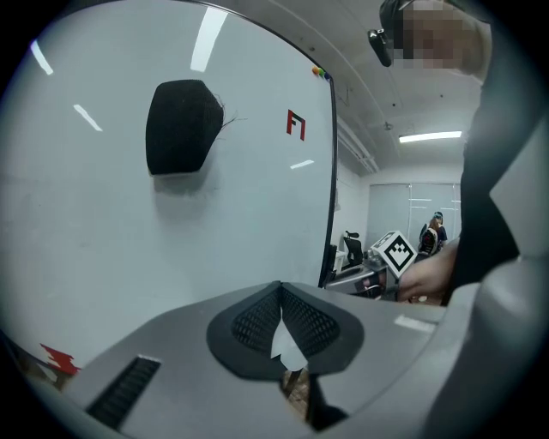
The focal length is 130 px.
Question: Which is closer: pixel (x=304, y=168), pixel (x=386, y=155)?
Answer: Pixel (x=304, y=168)

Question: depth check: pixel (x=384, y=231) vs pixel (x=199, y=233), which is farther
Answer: Pixel (x=384, y=231)

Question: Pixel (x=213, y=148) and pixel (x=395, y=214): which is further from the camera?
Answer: Pixel (x=395, y=214)

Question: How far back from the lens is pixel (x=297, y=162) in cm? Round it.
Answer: About 24 centimetres

